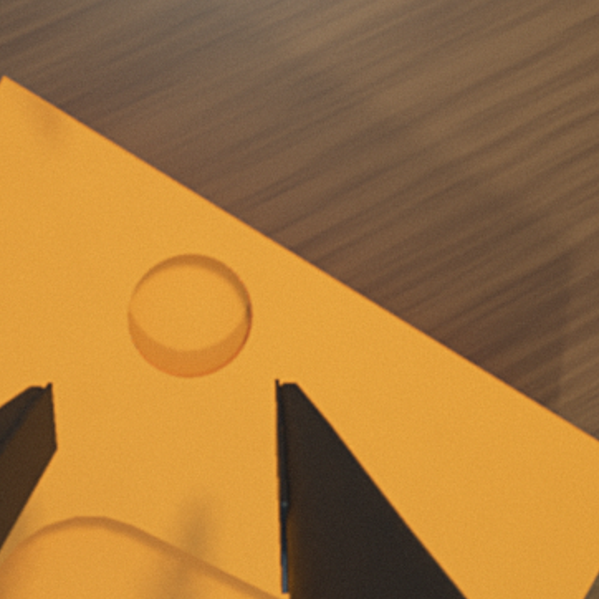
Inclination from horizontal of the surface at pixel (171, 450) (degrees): 0 deg
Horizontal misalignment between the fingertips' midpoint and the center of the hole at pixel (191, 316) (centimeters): 1.4 centimeters
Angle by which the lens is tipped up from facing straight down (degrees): 15 deg
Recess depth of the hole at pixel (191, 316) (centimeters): 0.4 centimeters
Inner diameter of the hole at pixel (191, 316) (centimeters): 2.8 centimeters
